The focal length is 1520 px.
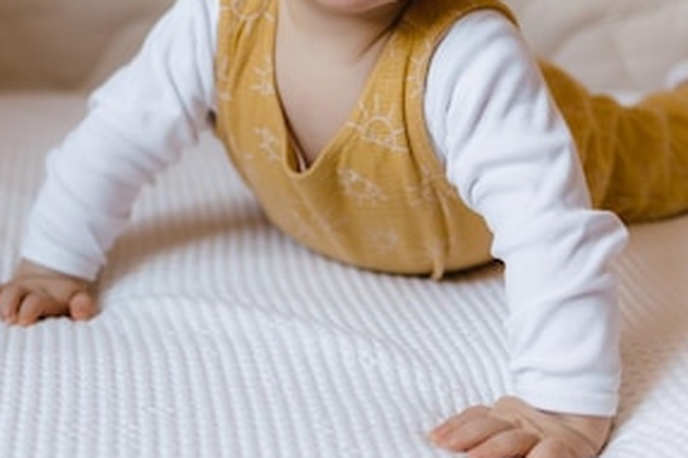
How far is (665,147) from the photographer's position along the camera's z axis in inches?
50.4

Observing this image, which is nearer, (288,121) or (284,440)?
(284,440)

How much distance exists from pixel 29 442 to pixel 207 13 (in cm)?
41

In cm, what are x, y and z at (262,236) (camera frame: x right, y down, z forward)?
(-6, 1, 121)

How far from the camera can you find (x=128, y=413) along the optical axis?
2.85ft

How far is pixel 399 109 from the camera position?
1038mm

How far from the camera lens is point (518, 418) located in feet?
3.00

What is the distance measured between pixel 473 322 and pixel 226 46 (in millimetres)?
265

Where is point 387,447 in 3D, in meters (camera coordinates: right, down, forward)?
(0.02, 0.12, 0.86)

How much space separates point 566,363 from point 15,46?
2.78 feet

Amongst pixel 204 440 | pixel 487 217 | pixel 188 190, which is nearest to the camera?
pixel 204 440

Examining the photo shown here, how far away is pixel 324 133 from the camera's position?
1082 mm

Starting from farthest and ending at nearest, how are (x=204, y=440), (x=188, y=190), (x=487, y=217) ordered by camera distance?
(x=188, y=190)
(x=487, y=217)
(x=204, y=440)

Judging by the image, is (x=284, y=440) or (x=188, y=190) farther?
(x=188, y=190)

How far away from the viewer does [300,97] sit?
1079 mm

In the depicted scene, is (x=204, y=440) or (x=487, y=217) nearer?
(x=204, y=440)

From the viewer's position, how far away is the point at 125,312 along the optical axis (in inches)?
41.6

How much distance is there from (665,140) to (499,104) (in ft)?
1.07

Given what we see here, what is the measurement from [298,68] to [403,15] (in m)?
0.08

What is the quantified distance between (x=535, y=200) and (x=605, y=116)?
0.30 m

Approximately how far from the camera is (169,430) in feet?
2.79

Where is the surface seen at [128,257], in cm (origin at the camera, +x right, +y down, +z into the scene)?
(-17, 2, 117)

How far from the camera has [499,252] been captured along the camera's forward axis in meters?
0.98
